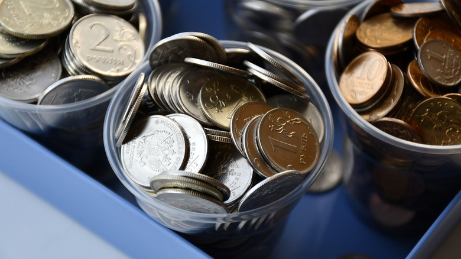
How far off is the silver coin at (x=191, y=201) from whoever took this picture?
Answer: ~18.2 centimetres.
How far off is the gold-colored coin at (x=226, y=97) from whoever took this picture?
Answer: ~21.0 centimetres.
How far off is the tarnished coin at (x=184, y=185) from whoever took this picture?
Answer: ~17.9 centimetres.
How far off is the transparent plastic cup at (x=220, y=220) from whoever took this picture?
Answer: ~18.4 centimetres.
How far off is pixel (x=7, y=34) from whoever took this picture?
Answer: ~22.3 centimetres.
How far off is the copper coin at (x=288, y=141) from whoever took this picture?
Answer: ~19.7 centimetres.
